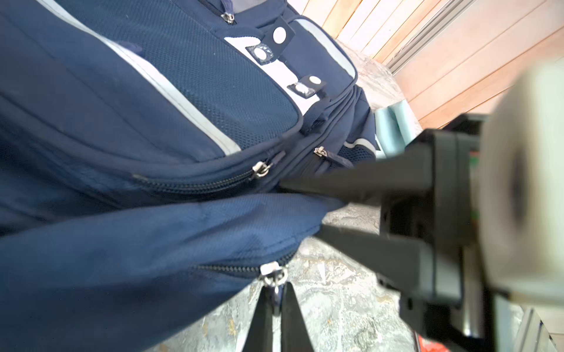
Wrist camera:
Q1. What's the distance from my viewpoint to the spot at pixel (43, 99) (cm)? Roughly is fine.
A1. 8 centimeters from the camera.

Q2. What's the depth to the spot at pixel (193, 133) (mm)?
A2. Looks like 109 millimeters.

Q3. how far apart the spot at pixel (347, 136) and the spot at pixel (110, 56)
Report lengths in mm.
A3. It's about 206 millimeters.

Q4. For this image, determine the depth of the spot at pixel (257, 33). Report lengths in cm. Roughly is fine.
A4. Maybe 22 centimeters.

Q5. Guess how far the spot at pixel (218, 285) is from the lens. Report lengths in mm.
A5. Roughly 96 millimeters.

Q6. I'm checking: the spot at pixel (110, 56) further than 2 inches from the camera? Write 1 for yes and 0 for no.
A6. 1

